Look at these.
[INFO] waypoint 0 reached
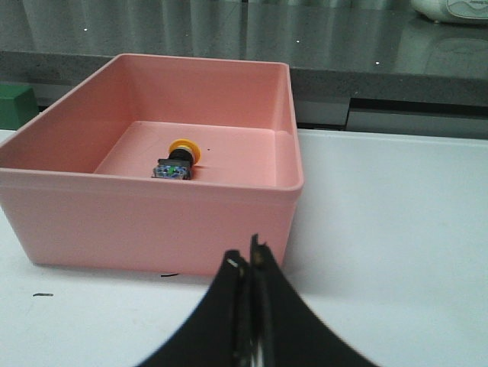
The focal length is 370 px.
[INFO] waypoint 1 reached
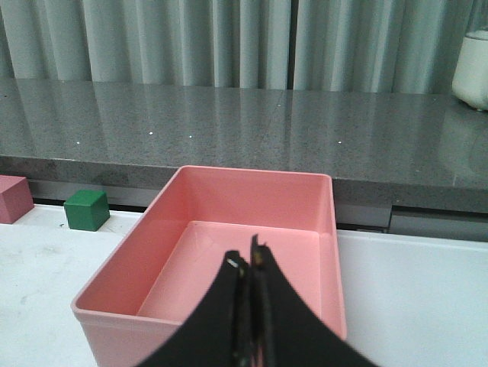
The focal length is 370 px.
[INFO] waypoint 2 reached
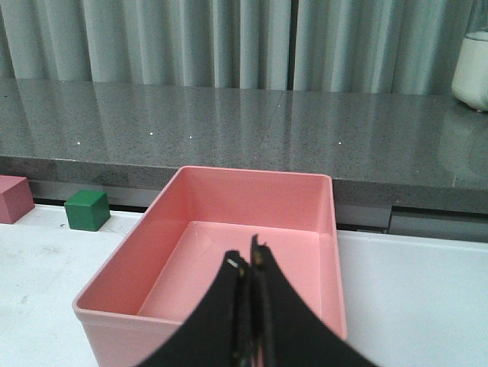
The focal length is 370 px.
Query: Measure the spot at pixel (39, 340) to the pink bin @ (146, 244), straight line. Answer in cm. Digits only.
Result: 15
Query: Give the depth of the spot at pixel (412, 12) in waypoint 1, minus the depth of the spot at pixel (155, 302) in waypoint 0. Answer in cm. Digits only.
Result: 76
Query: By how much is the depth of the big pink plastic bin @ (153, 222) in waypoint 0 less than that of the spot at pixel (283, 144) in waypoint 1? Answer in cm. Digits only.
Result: 44
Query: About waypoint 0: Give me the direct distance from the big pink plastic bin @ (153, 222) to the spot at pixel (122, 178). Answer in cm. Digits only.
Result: 4
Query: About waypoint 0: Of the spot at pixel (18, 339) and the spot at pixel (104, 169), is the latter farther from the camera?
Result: yes
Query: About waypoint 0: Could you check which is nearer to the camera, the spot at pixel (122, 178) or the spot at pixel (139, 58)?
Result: spot at pixel (122, 178)
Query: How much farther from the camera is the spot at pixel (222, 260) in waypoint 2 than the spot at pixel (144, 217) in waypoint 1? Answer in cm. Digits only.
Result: 8
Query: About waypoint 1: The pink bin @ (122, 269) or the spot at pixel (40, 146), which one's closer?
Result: pink bin @ (122, 269)
